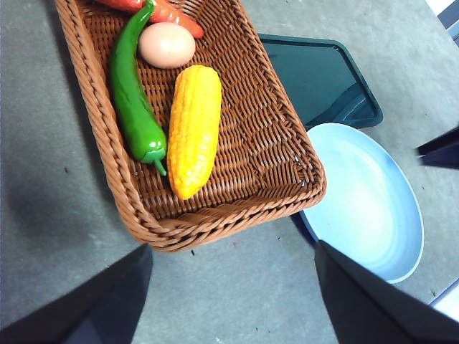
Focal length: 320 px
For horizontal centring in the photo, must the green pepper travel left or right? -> right
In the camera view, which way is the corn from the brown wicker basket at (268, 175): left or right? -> left
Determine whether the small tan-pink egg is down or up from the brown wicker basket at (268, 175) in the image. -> up
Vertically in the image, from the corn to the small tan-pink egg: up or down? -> up
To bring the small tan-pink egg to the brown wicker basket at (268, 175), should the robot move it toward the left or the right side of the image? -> right
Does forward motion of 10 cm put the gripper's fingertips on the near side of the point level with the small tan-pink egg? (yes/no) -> yes
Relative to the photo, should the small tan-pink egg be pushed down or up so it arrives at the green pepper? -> down
